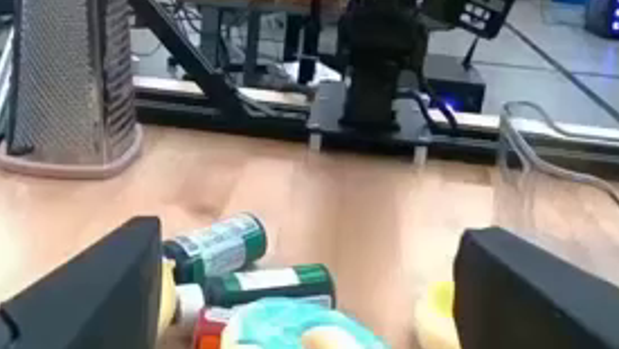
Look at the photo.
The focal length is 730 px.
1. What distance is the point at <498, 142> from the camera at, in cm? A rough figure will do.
79 cm
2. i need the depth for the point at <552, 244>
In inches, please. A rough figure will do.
24 in
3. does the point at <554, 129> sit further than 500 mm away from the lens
yes
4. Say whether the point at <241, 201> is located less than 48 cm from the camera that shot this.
no
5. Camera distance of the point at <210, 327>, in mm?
381 mm
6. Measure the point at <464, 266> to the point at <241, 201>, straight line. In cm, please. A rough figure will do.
52 cm
